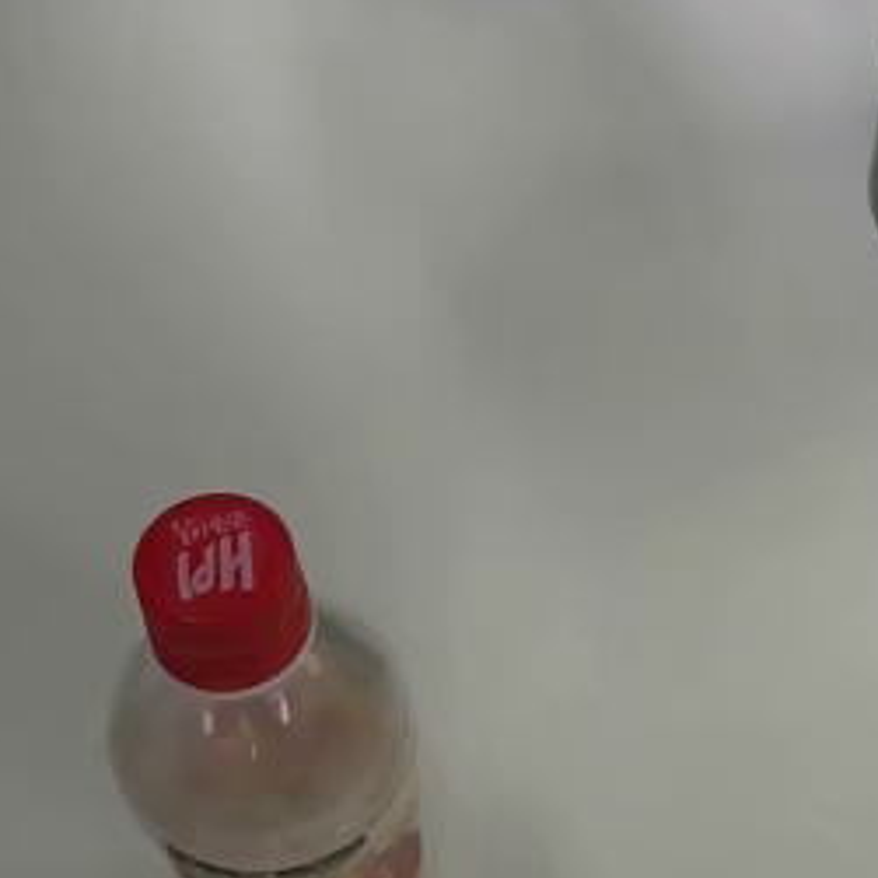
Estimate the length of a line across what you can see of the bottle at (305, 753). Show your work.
Physical span ≈ 6.1 cm
Edge pixels: (148, 832), (408, 702)
Span in pixels = √((408 - 148)² + (832 - 702)²) = 291 px
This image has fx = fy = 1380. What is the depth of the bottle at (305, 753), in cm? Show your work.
Distance = focal length × physical span / span in pixels = 1380 × 6.1 / 291 = 28.9 cm
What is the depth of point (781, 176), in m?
0.600
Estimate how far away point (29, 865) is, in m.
0.439
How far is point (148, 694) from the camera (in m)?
0.278
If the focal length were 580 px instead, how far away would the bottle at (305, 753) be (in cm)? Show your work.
Distance = focal length × physical span / span in pixels = 580 × 6.1 / 291 = 12.2 cm
